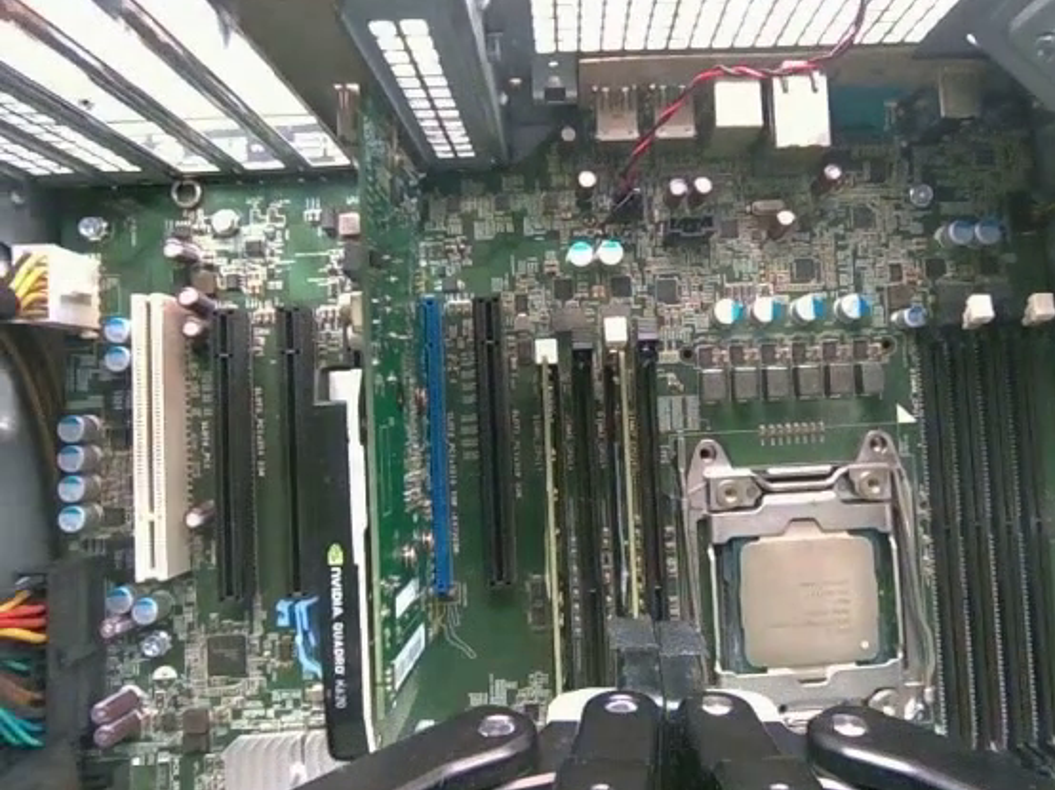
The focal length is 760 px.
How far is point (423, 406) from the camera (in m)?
0.22
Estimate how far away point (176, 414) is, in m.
0.23
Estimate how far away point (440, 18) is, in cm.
15.2
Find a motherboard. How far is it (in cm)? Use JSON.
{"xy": [408, 429], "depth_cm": 20.1}
